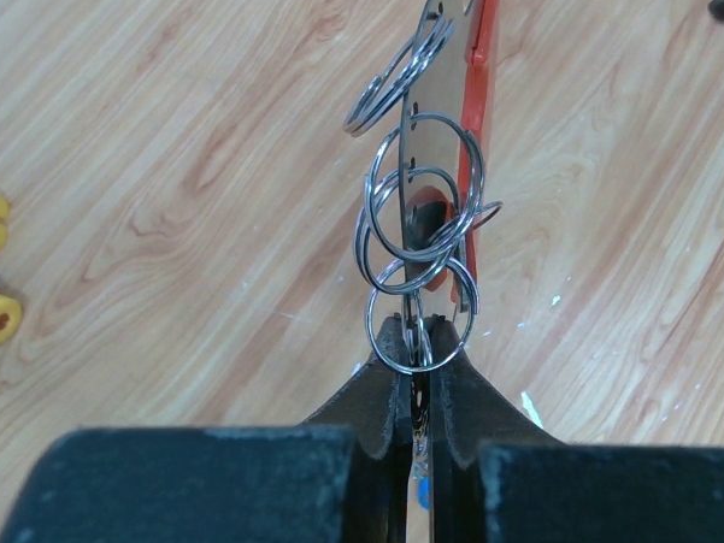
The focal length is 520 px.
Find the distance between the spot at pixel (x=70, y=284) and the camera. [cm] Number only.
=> 33
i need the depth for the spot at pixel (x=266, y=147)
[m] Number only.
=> 0.34
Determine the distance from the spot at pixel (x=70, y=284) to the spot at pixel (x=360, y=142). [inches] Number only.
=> 8
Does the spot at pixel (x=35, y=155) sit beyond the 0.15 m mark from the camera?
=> yep
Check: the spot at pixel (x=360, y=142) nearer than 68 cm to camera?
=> yep
